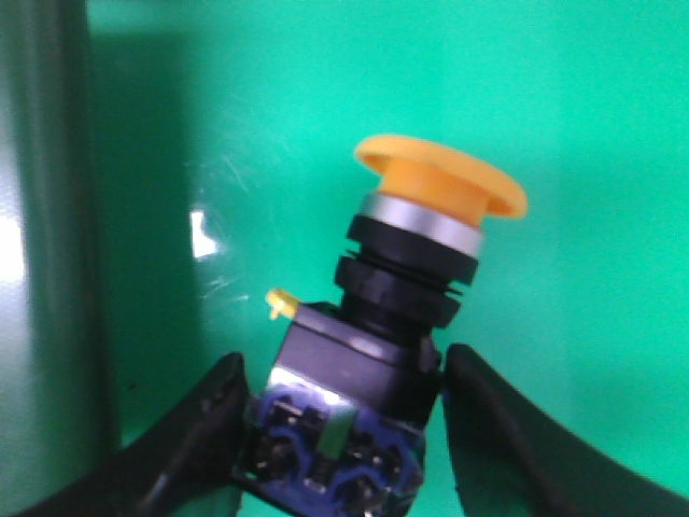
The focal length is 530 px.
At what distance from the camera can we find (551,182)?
18.3 cm

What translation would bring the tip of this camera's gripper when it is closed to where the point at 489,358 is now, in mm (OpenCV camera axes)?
(48, 6, 65)

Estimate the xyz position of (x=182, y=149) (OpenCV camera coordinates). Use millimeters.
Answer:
(-49, -30, 164)

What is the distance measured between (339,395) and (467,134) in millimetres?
111

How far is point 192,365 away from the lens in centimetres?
16.7

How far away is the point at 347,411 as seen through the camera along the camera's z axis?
3.81 inches

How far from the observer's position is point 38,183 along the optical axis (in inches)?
3.83

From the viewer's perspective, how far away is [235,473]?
0.10 metres

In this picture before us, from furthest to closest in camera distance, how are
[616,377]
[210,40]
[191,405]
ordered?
[616,377] → [210,40] → [191,405]

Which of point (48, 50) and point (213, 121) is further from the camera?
point (213, 121)

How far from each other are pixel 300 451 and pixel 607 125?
6.11 inches

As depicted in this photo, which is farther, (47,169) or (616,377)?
(616,377)

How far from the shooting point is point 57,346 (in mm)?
99

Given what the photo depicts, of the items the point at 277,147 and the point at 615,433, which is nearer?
the point at 277,147

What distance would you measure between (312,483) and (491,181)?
65mm

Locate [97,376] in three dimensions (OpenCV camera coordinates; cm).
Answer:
(-4.8, 2.6, 10.6)

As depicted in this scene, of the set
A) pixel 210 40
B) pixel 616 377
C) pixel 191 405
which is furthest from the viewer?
pixel 616 377

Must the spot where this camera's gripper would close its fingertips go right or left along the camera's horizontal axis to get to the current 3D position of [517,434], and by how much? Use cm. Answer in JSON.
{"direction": "right", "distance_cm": 2.3}

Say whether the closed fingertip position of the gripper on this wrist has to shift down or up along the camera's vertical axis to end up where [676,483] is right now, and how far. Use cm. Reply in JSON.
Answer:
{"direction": "down", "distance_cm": 5.4}

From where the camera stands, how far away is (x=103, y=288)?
0.11 meters

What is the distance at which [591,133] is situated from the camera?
0.18 meters

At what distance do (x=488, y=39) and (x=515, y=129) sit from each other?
3.1 cm

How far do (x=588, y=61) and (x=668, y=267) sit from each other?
0.08 metres

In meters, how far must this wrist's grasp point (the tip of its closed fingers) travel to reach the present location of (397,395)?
0.02

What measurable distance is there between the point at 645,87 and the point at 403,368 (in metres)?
0.15

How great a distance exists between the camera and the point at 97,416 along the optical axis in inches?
4.14

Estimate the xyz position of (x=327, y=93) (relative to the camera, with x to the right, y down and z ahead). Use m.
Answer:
(-0.004, -0.049, 0.170)
